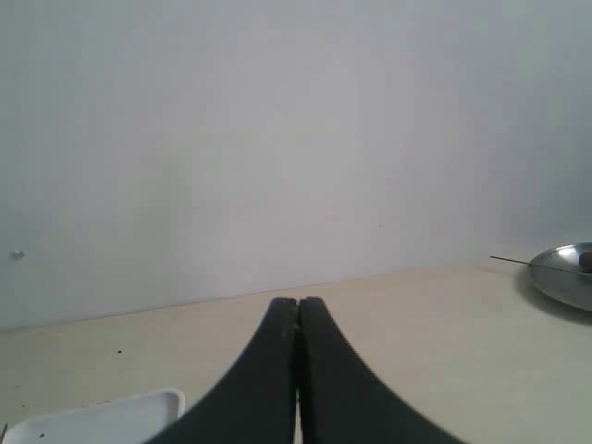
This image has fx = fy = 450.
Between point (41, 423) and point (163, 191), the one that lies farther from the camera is point (163, 191).
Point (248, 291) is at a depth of 27.8 inches.
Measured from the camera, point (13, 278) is 26.8 inches away.
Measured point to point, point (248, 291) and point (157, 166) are 9.2 inches apart.
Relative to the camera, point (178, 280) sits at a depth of 27.3 inches.
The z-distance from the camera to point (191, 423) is 2.6 inches.
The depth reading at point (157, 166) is 24.8 inches.
